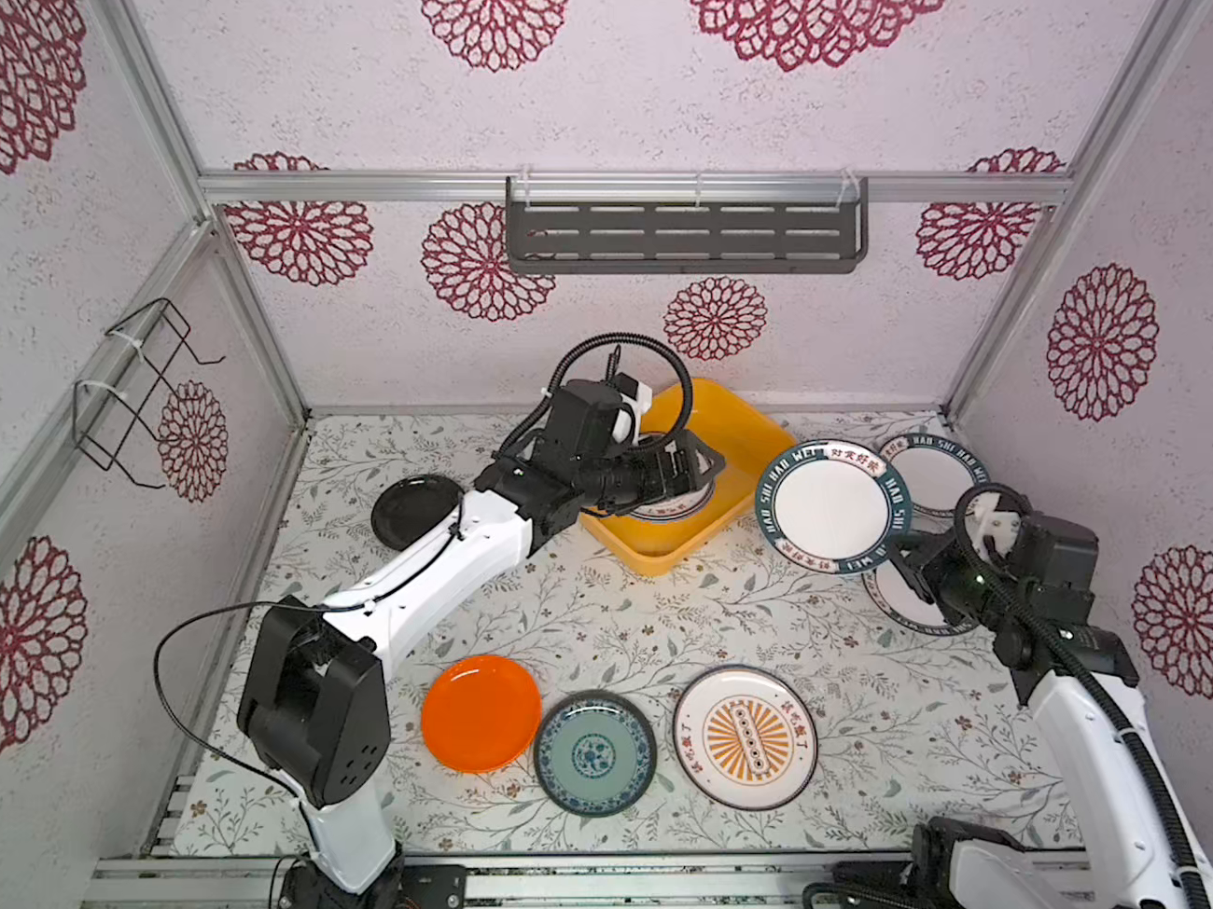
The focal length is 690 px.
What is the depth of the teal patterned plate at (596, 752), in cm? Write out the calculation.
Endpoints: (534, 752), (657, 752)
Physical size ≈ 15.1 cm
Size in pixels = 657 - 534 = 123 px
Depth = focal length · physical size / size in pixels = 690 · 15.1 / 123 = 84.7 cm
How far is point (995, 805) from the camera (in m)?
0.82
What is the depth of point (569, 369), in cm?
63.8
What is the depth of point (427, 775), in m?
0.85
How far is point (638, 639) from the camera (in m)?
0.96
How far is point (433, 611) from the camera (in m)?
0.52
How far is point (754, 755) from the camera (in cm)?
85.8
